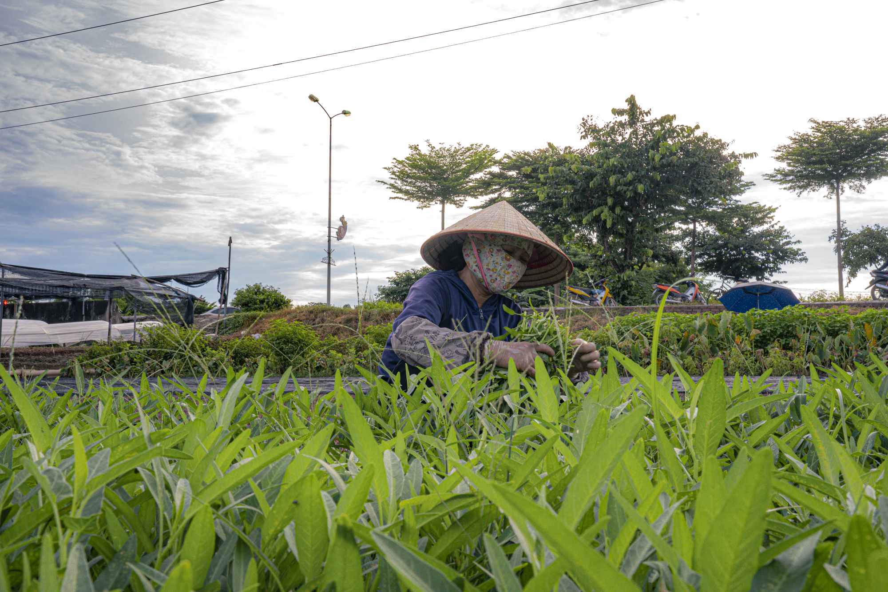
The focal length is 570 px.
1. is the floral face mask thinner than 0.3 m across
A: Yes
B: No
A
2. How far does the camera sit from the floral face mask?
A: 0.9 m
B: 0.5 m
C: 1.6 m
C
